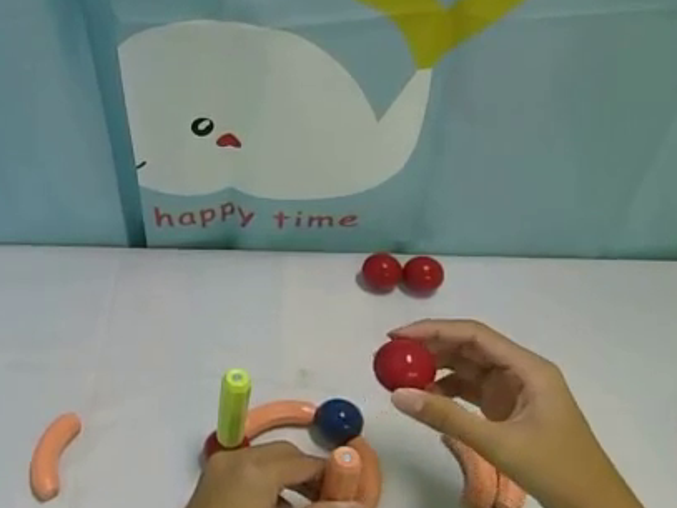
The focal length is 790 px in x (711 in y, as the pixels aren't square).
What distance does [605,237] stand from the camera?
79.7 centimetres

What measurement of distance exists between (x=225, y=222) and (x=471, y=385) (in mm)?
282

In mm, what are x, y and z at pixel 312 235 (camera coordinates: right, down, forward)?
(-24, -19, 742)

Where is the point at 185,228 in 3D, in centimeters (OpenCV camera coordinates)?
(-13.9, -2.4, 72.1)

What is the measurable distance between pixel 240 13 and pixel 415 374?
0.27 meters

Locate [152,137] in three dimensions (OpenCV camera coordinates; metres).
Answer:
(-0.144, -0.101, 0.605)

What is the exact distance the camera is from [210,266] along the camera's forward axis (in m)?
0.74

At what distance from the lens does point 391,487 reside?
604 mm

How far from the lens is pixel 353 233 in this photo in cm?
74.6

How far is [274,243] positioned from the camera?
0.75 m

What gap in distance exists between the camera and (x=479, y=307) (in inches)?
29.89

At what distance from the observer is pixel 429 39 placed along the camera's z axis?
22.18 inches

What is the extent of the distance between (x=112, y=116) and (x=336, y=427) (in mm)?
313

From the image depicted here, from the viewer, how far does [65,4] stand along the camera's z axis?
20.59 inches

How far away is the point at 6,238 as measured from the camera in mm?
713
